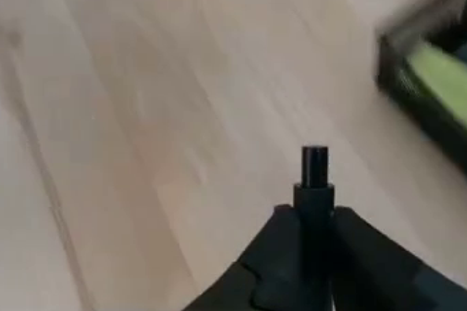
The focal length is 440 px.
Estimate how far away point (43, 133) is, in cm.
25.0
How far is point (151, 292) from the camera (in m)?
0.200
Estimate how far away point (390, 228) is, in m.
0.191
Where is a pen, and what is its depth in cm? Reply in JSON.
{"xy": [315, 169], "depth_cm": 10.8}
